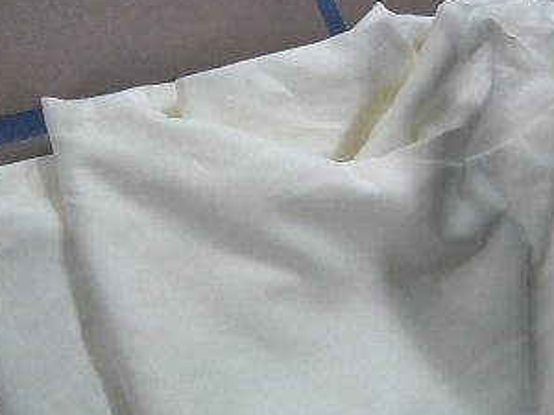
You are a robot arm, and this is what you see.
Tell me the distance from the viewpoint to point (340, 161). [inches] Round it. Digits only. Answer: 14
Give me the range from the camera to point (91, 85). [inches] Round it. Digits only. Answer: 13
what's the real distance point (257, 410) to point (366, 122)
[inches] Round it. Digits only. Answer: 5
